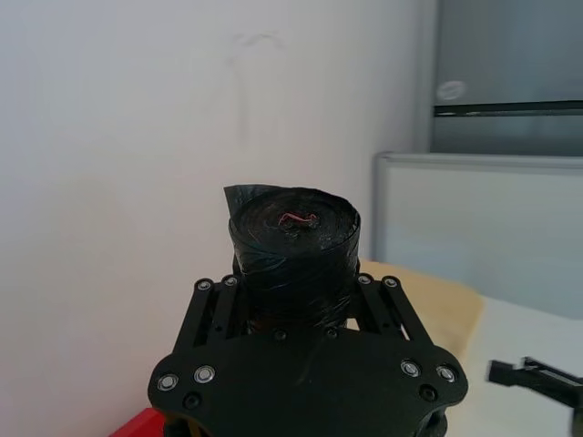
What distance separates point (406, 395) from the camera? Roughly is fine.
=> 9 cm
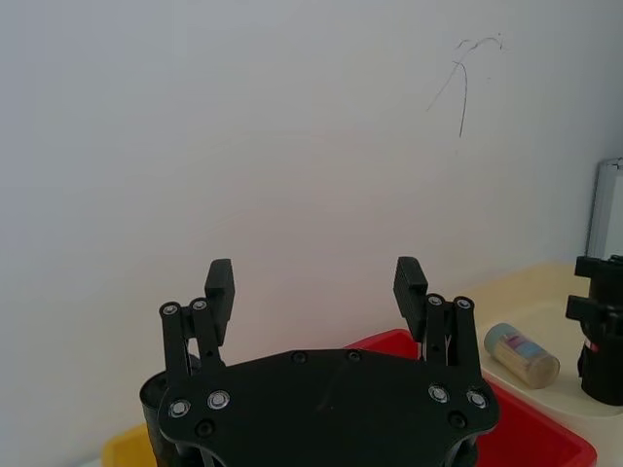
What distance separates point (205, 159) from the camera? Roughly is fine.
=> 43 cm
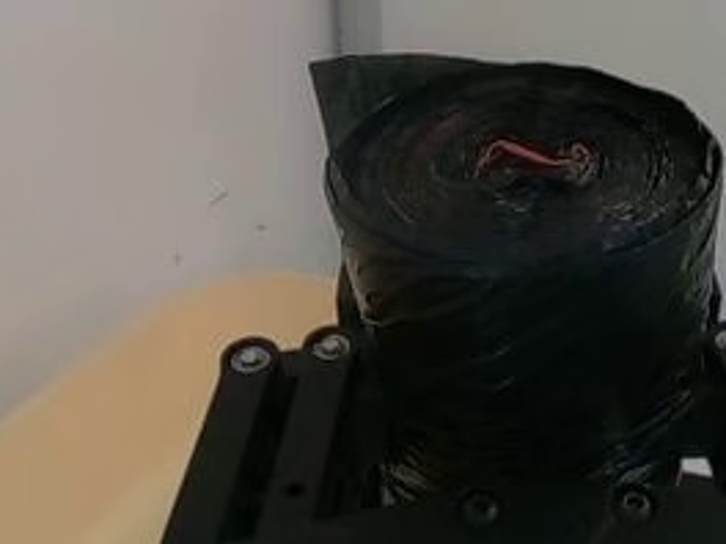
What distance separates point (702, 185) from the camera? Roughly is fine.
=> 13 cm
